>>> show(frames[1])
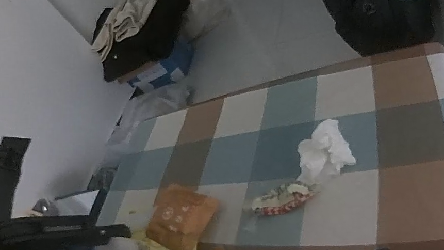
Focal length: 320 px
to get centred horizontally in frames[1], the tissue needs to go left.
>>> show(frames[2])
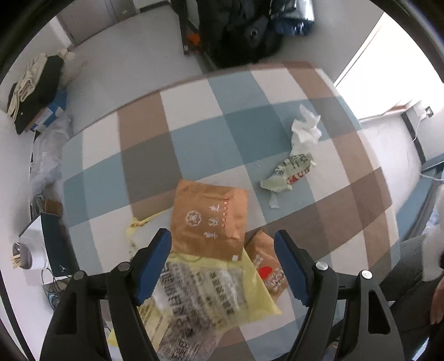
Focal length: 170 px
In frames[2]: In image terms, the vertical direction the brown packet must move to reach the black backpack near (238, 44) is up.
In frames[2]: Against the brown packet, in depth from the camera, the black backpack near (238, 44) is farther.
